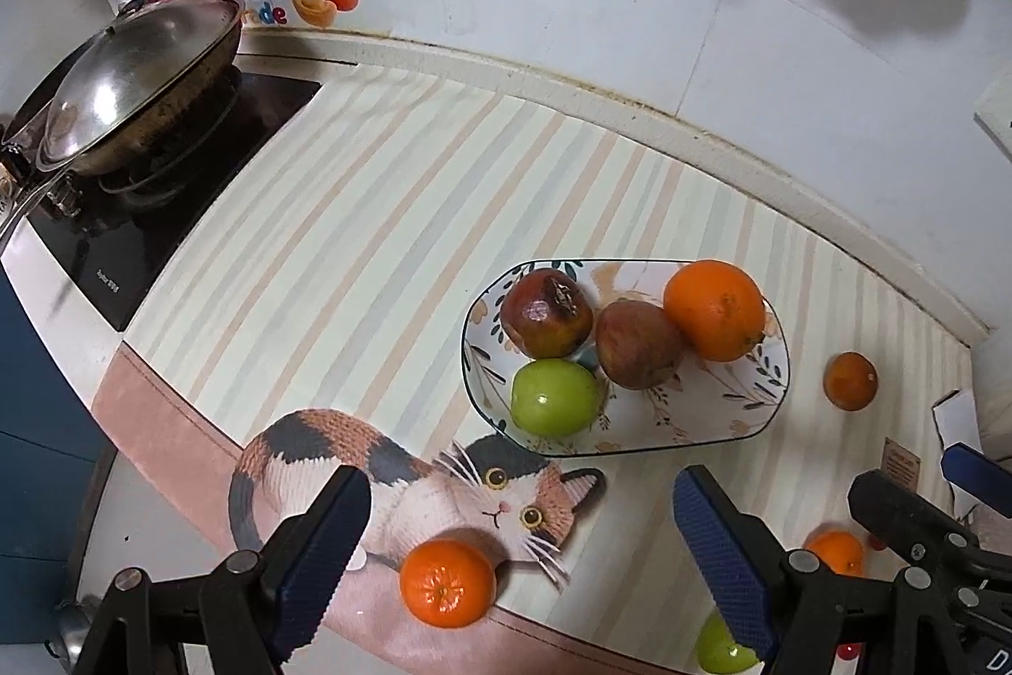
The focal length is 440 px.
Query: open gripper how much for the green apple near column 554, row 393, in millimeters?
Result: 61
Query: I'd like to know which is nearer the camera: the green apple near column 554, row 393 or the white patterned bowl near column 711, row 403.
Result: green apple
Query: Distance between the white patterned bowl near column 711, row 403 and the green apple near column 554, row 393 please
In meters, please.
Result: 0.144
